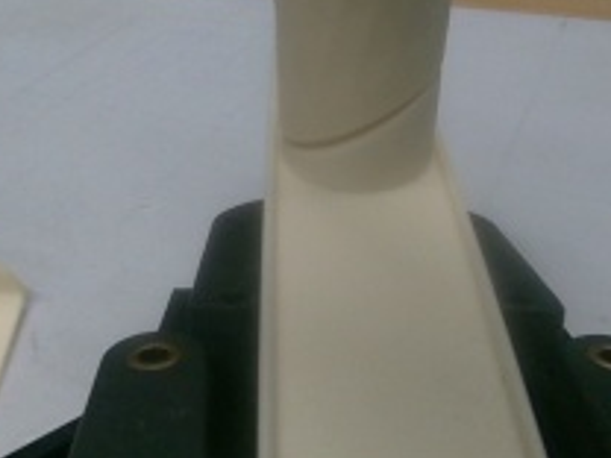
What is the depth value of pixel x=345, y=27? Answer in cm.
The depth of pixel x=345, y=27 is 8.4 cm.
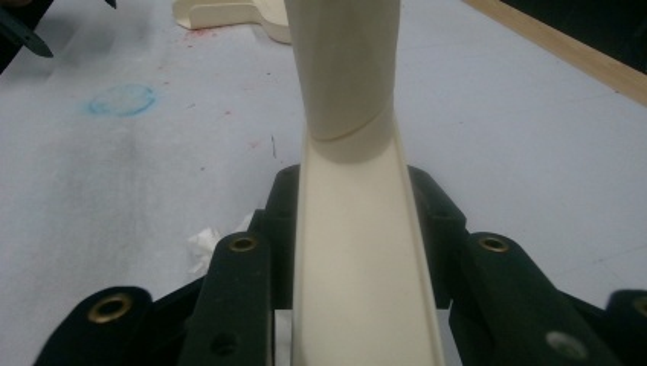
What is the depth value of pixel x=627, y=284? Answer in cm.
The depth of pixel x=627, y=284 is 15.5 cm.
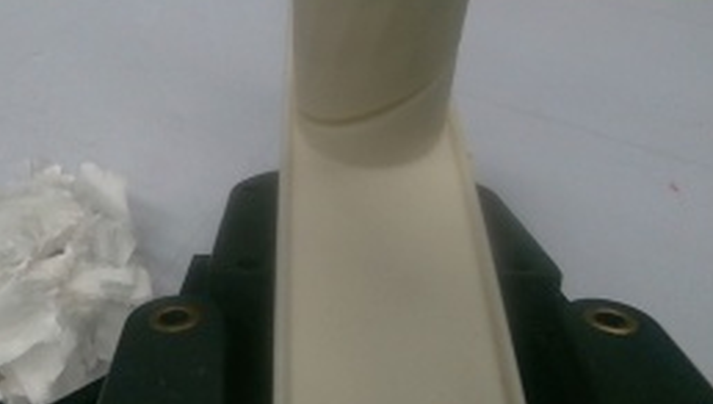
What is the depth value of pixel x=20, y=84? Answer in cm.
The depth of pixel x=20, y=84 is 23.2 cm.
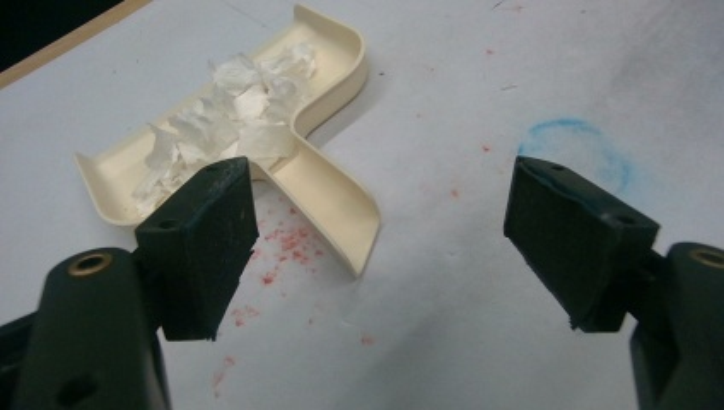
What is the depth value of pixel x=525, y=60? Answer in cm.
The depth of pixel x=525, y=60 is 20.4 cm.
